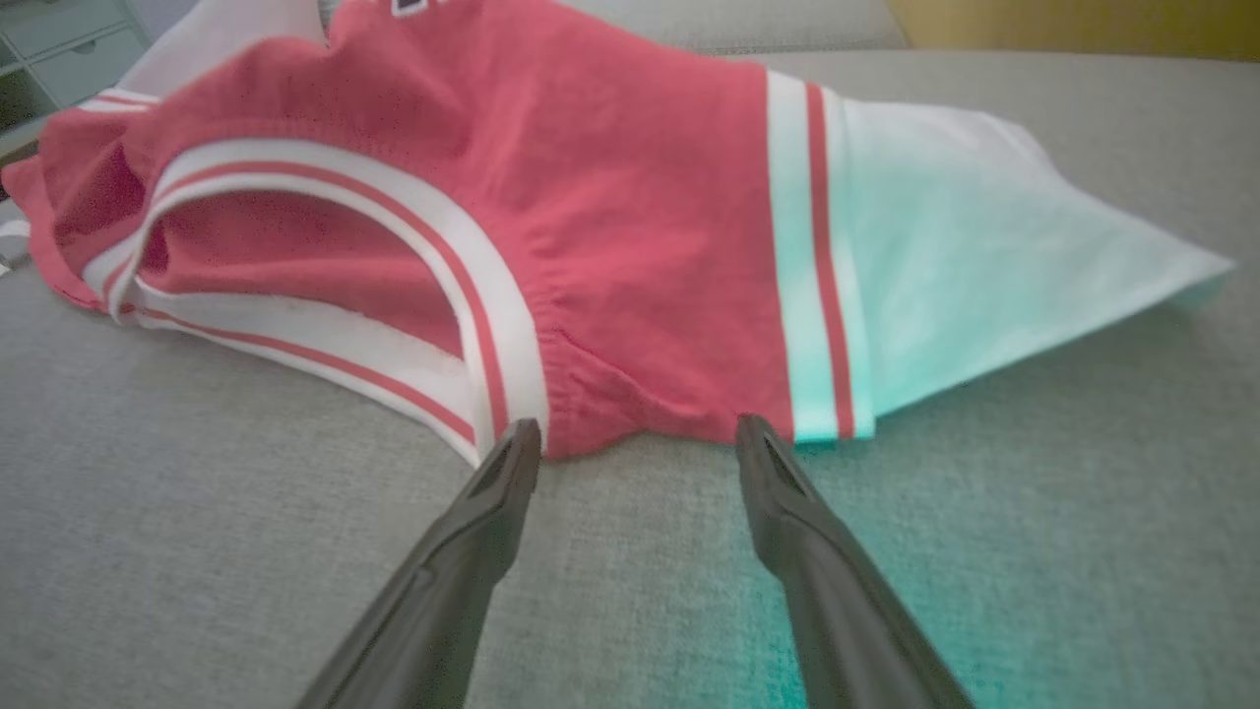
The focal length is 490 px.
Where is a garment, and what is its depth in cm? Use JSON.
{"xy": [514, 215], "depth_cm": 13.3}
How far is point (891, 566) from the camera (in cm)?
10.3
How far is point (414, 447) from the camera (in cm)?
13.3
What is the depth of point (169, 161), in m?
0.14
